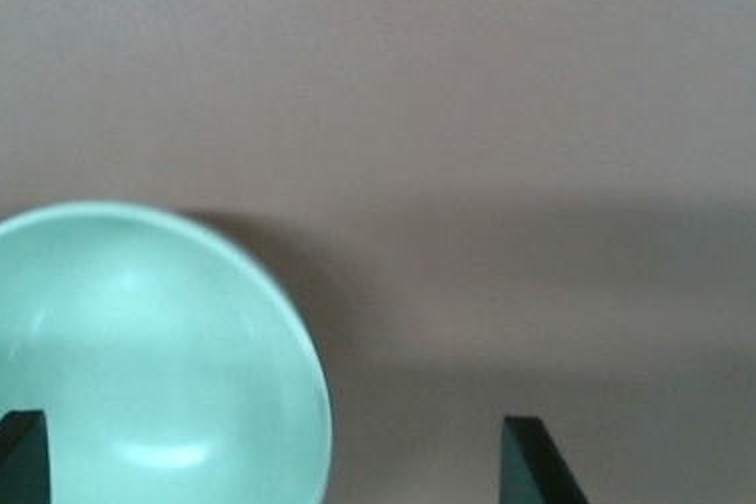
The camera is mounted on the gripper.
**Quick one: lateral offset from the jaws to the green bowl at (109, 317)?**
6.8 cm left

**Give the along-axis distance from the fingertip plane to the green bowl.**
11.1 cm

